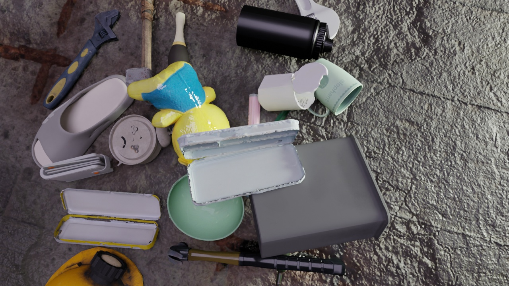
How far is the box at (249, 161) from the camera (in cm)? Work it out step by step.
Edges: (187, 171), (298, 155)
True span parallel to the image plane ≈ 19.2 cm
Span in the image = √((298 - 187)² + (171 - 155)²) = 112 px
Focal length ≈ 360 px
Distance = focal length · true span / span in the image = 360 · 19.2 / 112 = 61.7 cm
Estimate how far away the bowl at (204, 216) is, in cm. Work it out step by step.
Edges: (167, 196), (239, 225)
True span parallel to the image plane ≈ 15.5 cm
Span in the image = √((239 - 167)² + (225 - 196)²) = 78 px
Distance = focal length · true span / span in the image = 360 · 15.5 / 78 = 71.5 cm
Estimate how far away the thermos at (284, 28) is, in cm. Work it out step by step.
Edges: (236, 25), (332, 43)
True span parallel to the image plane ≈ 20.8 cm
Span in the image = √((332 - 236)² + (43 - 25)²) = 98 px
Distance = focal length · true span / span in the image = 360 · 20.8 / 98 = 76.4 cm
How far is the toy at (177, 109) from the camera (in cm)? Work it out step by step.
Edges: (131, 83), (191, 162)
True span parallel to the image plane ≈ 19.2 cm
Span in the image = √((191 - 131)² + (162 - 83)²) = 99 px
Distance = focal length · true span / span in the image = 360 · 19.2 / 99 = 69.8 cm
